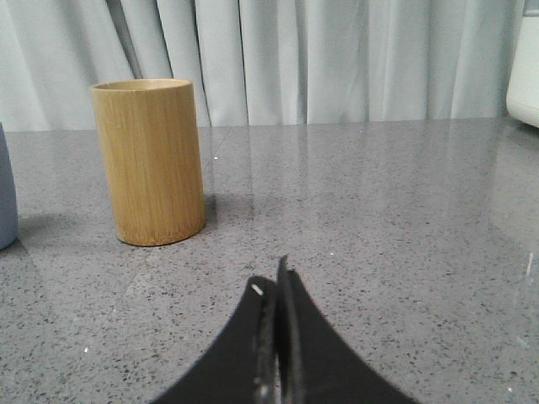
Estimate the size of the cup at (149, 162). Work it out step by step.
Real size ≈ 14.6 cm
Edge pixels: (140, 79), (159, 244)
Size in the image = √((159 − 140)² + (244 − 79)²) = 166 px
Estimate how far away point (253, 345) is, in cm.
7.8
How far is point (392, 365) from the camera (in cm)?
22.0
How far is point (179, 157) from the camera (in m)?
0.332
